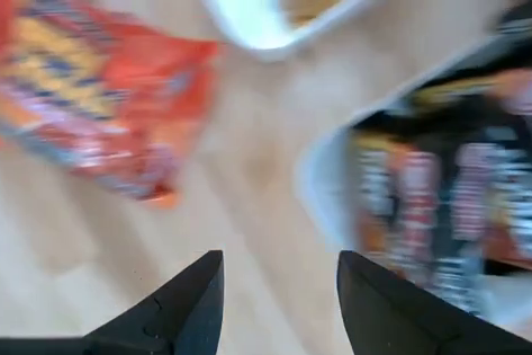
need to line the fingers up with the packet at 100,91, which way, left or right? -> Left
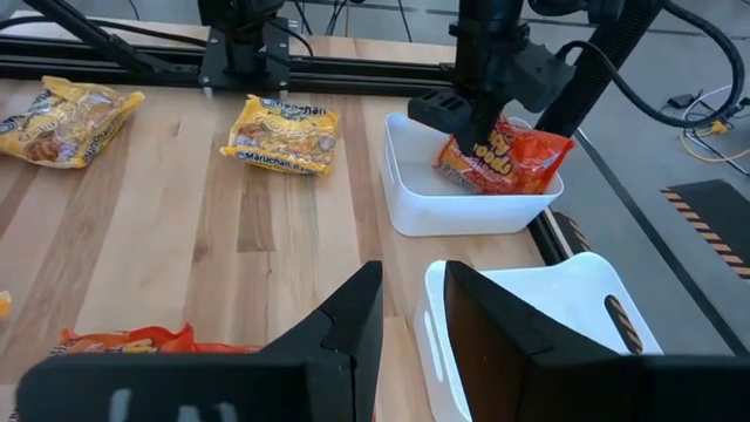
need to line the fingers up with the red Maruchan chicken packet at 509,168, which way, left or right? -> Right
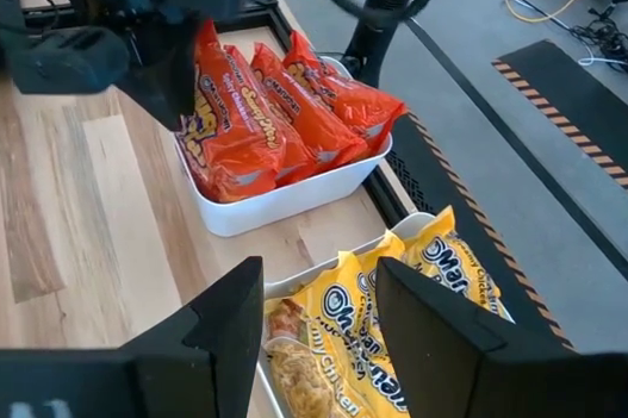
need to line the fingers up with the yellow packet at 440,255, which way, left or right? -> Right
